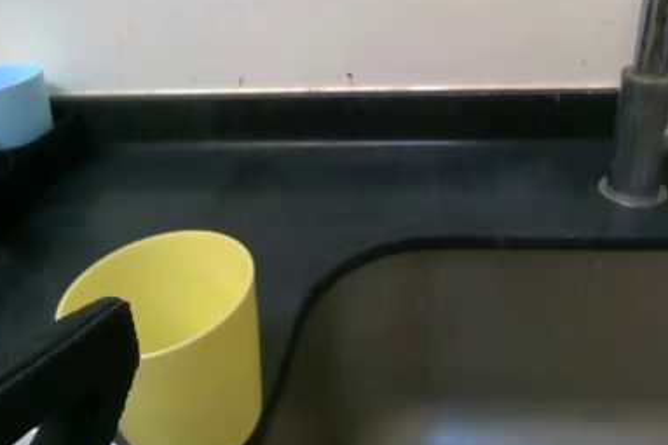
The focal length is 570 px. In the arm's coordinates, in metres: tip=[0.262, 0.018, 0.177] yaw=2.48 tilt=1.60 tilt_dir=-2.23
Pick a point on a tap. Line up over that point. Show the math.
Tap: pixel (661, 14)
Where the gripper would land: below the image
Error right in the image ≈ 0.145 m
Error up in the image ≈ 0.283 m
Image right, in the arm's axes = (cos(yaw), sin(yaw)) = (cos(2.48), sin(2.48)) = (-0.789, 0.614)
Image up, in the arm's axes = (-sin(yaw), cos(yaw)) = (-0.614, -0.789)
Move = error right × image right + error up × image up = 0.145 × (-0.789, 0.614) + 0.283 × (-0.614, -0.789) = (-0.288, -0.134) m
Target = tip + move = (0.262, 0.018) + (-0.288, -0.134) = (-0.026, -0.116) m
Distance to move = √((-0.288)² + (-0.134)²) = 0.318 m
Lined up before the move (within 0.02 m)? 0.318 ≥ 0.02, so no
